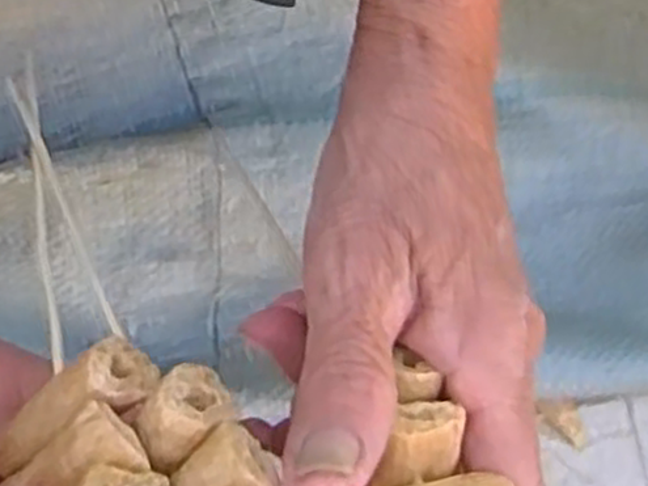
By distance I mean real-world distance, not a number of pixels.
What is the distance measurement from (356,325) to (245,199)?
20.7cm

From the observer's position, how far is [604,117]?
0.462 metres

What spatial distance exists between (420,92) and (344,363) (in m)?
0.072

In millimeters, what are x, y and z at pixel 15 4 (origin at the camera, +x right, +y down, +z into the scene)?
(-124, -98, 401)

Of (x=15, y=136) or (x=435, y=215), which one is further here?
(x=15, y=136)

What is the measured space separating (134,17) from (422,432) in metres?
0.271

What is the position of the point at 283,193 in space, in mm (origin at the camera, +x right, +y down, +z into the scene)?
(-17, -22, 418)

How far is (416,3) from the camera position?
24.0 cm

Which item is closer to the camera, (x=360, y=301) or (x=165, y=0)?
(x=360, y=301)

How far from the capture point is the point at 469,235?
0.747ft

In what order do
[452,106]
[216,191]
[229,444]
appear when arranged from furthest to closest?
[216,191]
[452,106]
[229,444]

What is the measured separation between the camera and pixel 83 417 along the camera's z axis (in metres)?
0.213

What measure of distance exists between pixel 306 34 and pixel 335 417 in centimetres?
26.8

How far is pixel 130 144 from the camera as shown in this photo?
1.306 feet

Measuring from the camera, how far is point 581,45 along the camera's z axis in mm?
416

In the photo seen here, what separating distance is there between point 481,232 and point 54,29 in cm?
25.2

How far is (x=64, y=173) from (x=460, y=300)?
222 mm

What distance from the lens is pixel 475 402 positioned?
0.226 meters

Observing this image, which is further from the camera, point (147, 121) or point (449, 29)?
point (147, 121)

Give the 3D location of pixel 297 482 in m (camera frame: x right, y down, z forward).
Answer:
(-0.005, 0.049, 0.202)

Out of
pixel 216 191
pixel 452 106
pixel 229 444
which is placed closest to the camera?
pixel 229 444

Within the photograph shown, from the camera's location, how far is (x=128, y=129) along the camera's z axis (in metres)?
0.433

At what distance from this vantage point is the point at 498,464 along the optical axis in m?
0.230
